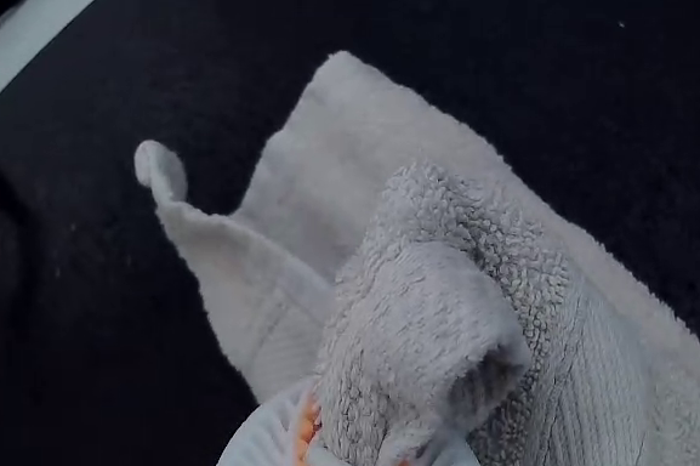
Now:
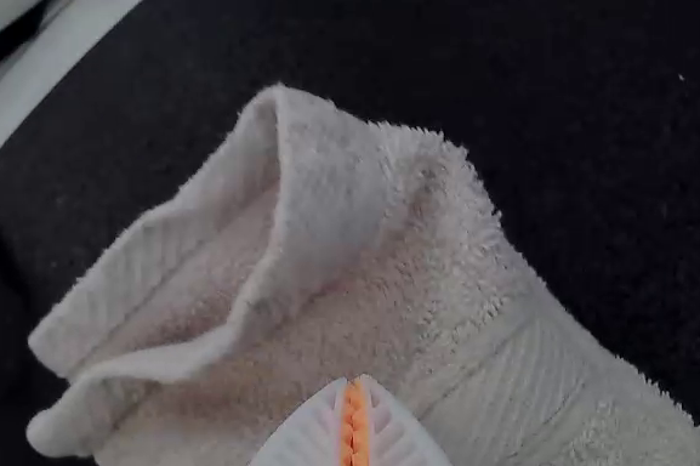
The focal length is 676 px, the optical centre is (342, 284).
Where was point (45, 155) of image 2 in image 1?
[45, 102]
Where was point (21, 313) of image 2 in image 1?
[24, 237]
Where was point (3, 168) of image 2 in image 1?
out of view
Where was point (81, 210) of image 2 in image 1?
[86, 143]
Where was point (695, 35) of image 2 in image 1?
out of view
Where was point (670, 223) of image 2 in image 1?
[611, 130]
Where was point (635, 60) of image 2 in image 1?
[582, 13]
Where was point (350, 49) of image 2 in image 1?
[339, 4]
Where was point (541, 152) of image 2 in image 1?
[504, 79]
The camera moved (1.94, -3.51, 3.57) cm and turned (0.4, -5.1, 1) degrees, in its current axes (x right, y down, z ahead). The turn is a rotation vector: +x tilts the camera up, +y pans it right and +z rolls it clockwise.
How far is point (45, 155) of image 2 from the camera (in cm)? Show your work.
Same point in image 1: (45, 102)
Lens distortion: too large to triangulate
Estimated depth: about 36.4 cm
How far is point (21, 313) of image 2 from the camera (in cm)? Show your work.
Same point in image 1: (24, 237)
Lens distortion: too large to triangulate
Estimated depth: about 30.2 cm
